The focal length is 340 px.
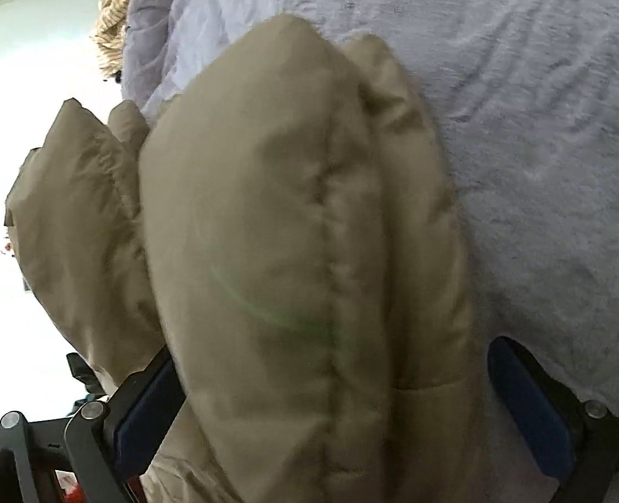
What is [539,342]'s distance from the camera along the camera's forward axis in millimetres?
82

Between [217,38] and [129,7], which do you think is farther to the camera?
[129,7]

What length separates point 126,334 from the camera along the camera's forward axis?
122 mm

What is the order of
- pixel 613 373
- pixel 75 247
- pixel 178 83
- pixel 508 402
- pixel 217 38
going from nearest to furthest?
pixel 613 373 < pixel 508 402 < pixel 75 247 < pixel 217 38 < pixel 178 83

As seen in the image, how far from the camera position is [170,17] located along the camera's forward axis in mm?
429

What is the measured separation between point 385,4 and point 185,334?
0.105 metres

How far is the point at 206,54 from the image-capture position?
0.266 m

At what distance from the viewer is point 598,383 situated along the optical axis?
0.066 metres

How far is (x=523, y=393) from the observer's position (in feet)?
0.253

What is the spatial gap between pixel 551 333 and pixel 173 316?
0.338 ft

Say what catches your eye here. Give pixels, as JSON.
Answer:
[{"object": "pale lavender plush bedspread", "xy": [603, 109]}]

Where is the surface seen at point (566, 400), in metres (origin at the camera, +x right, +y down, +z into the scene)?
(0.064, 0.039, 0.062)

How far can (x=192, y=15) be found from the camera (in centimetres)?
31.3

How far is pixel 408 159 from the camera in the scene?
90mm

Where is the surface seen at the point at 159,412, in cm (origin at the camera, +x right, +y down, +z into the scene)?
(-4.4, 4.7, 8.5)

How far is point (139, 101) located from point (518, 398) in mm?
650

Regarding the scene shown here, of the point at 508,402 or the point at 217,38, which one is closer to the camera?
the point at 508,402

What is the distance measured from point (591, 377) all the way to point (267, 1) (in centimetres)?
21.1
